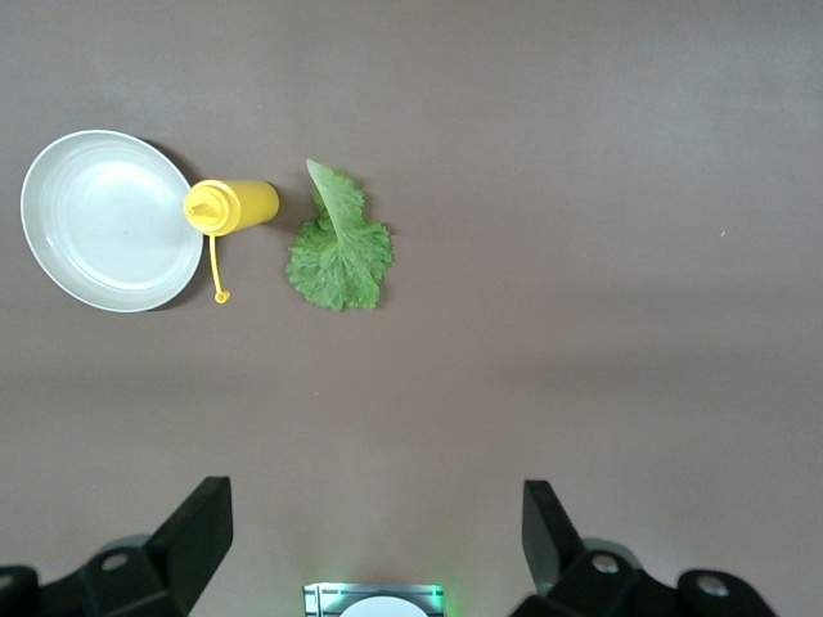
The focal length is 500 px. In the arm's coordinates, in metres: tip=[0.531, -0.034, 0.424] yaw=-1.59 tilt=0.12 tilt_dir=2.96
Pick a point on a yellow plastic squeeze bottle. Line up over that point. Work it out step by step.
Yellow plastic squeeze bottle: pixel (219, 206)
Where the gripper would land: (408, 276)
Error right in the picture ≈ -0.153 m
Error up in the picture ≈ 0.086 m
Picture right, in the arm's axes = (cos(yaw), sin(yaw)) = (cos(-1.59), sin(-1.59)) = (-0.019, -1.000)
Picture up, in the arm's axes = (-sin(yaw), cos(yaw)) = (1.000, -0.019)
Move = error right * picture right + error up * picture up = -0.153 * (-0.019, -1.000) + 0.086 * (1.000, -0.019) = (0.089, 0.151) m
New position = tip + move = (0.531, -0.034) + (0.089, 0.151) = (0.620, 0.117) m
Length of the move = sqrt(0.089^2 + 0.151^2) = 0.175 m
Lined up before moving (within 0.02 m)? 0.175 >= 0.02, so no
